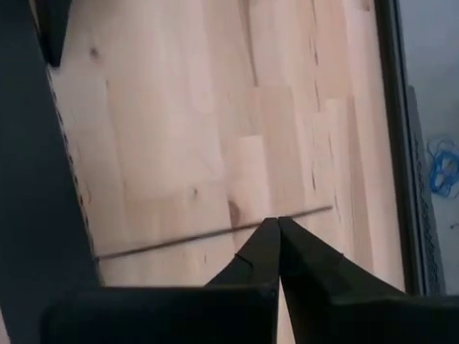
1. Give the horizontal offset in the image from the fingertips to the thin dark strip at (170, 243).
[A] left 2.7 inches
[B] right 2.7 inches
A
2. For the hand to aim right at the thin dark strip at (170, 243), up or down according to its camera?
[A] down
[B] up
A
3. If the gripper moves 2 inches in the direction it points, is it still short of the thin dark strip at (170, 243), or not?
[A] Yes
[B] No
A
